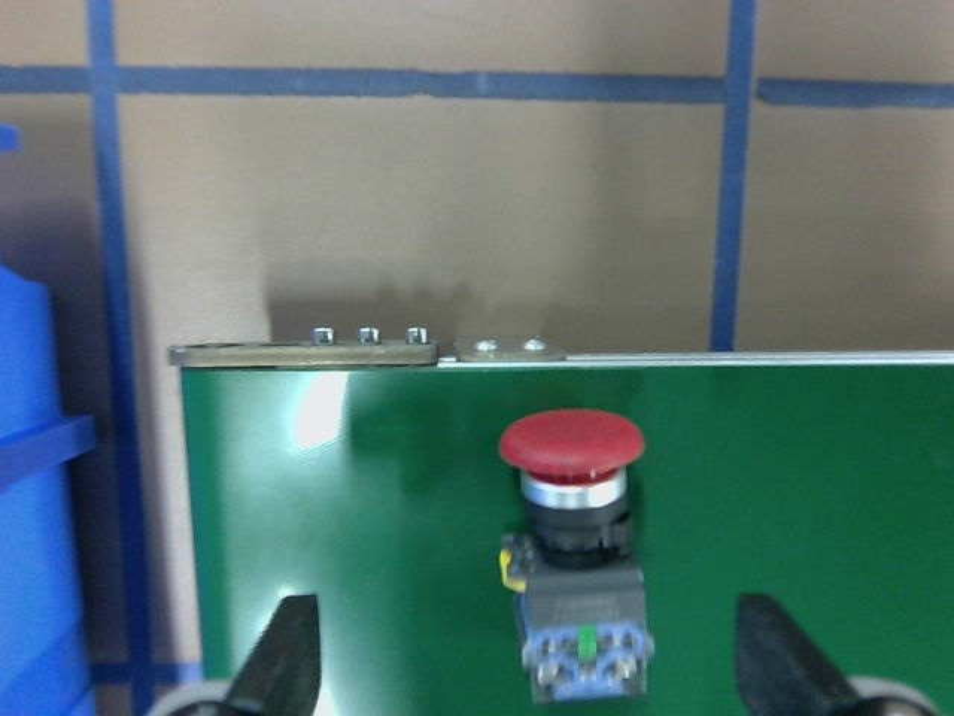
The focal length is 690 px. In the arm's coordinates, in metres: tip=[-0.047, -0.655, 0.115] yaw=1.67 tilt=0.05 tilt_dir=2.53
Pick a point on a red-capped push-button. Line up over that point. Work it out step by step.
Red-capped push-button: pixel (577, 446)
Spot straight below the gripper: (517, 533)
Offset right in the picture ≈ 0.016 m
Offset up in the picture ≈ 0.030 m
Picture right, in the arm's axes = (cos(yaw), sin(yaw)) = (cos(1.67), sin(1.67)) = (-0.099, 0.995)
Picture up, in the arm's axes = (-sin(yaw), cos(yaw)) = (-0.995, -0.099)
Move = offset right · picture right + offset up · picture up = 0.016 · (-0.099, 0.995) + 0.030 · (-0.995, -0.099) = (-0.031, 0.013) m
Target = tip + move = (-0.047, -0.655) + (-0.031, 0.013) = (-0.078, -0.642) m
Length of the move = √((-0.031)² + 0.013²) = 0.034 m
Lined up already (within 0.02 m)? 0.034 ≥ 0.02, so no
